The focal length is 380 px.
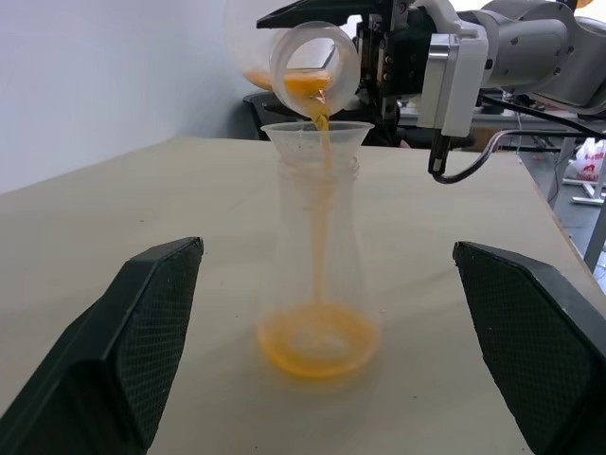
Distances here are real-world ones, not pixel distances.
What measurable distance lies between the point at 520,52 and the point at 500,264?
23.4 cm

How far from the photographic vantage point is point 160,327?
7.2 centimetres

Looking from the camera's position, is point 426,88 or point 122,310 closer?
point 122,310

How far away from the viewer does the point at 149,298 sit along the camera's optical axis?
0.068m

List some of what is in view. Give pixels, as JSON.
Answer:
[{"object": "orange liquid", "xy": [321, 209]}, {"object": "bottle", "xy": [318, 275]}, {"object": "funnel", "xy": [316, 135]}]

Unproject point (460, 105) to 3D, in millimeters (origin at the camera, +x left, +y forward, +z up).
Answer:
(-86, 201, 67)

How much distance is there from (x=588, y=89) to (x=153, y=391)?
1.107 ft

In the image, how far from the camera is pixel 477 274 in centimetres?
9.1

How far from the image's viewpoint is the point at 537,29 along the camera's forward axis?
24.5 centimetres

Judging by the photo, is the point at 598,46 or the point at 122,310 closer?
the point at 122,310

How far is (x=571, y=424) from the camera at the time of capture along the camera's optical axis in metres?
0.061

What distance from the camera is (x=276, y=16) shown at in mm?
222

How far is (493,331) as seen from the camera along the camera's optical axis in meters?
0.082

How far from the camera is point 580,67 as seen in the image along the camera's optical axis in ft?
0.863

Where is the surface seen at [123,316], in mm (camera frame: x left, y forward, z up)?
(30, 62, -14)

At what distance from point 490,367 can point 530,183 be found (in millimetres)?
623

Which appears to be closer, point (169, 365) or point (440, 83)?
point (169, 365)

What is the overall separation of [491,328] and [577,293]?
0.021 m
